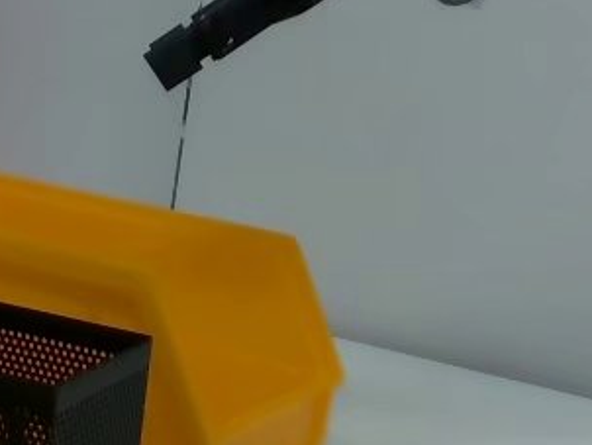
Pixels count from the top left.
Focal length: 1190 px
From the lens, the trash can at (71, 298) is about 459mm away.
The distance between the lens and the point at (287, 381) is 560mm.
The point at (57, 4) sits 752mm from the camera.
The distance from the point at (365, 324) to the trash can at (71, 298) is 473mm.
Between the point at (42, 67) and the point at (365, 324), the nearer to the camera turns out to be the point at (42, 67).
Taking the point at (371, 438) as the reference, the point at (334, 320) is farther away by 241mm.
